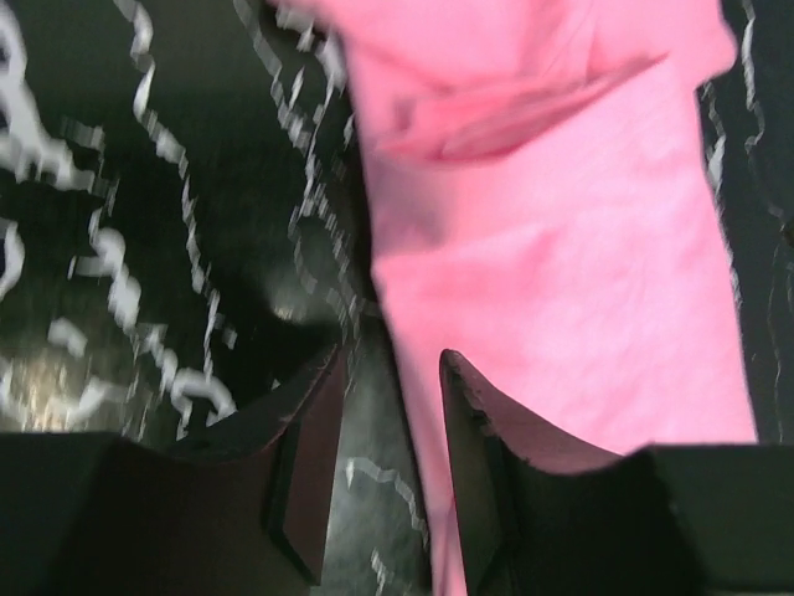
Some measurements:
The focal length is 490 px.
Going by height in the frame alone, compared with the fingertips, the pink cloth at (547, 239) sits higher.
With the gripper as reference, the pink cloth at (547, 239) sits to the right.
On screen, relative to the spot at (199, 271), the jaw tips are lower.
